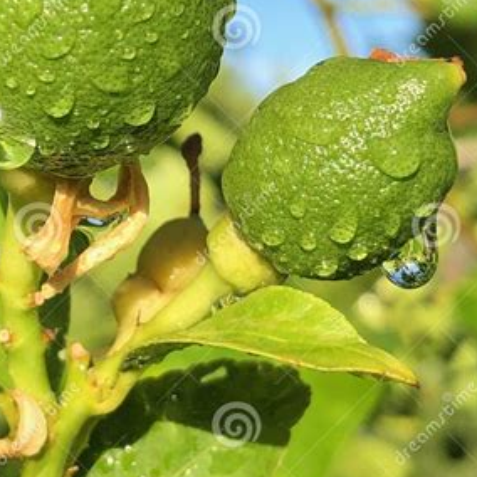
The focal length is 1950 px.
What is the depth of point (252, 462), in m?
0.231
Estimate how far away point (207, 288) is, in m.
0.210
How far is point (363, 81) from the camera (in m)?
0.199
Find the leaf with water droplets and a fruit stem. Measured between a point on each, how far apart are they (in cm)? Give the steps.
Leaf with water droplets: at (289, 336), depth: about 19.2 cm
Fruit stem: at (20, 298), depth: about 21.0 cm
Gap across the image: about 2.8 cm
Depth gap = 21.0 - 19.2 = 1.8 cm
Distance = sqrt(gap across the image^2 + depth gap^2) = sqrt(2.8^2 + 1.8^2) = 3.3 cm
